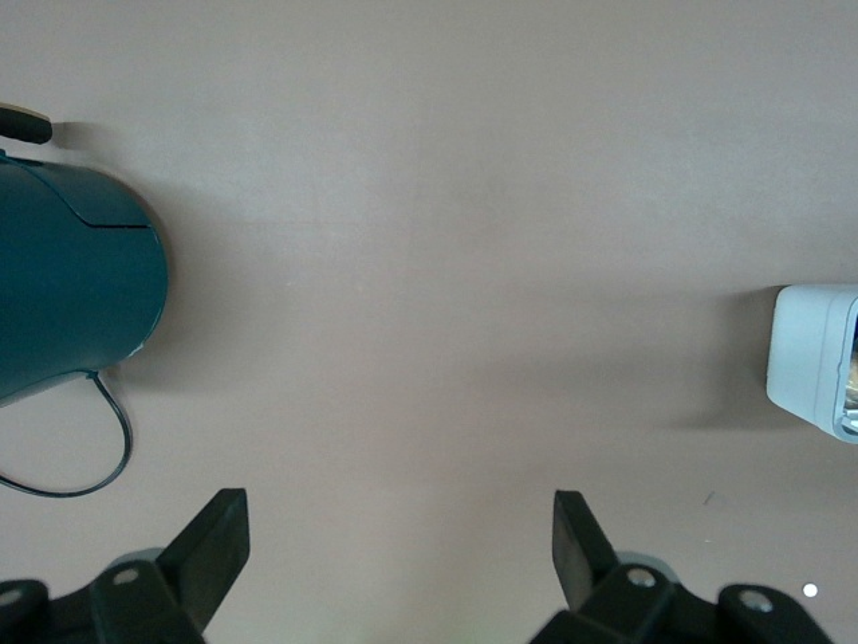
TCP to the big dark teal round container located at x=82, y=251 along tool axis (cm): 30.3
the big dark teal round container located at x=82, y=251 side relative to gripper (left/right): left
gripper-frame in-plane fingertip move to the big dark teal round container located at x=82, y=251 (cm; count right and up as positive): [-30.2, 10.4]
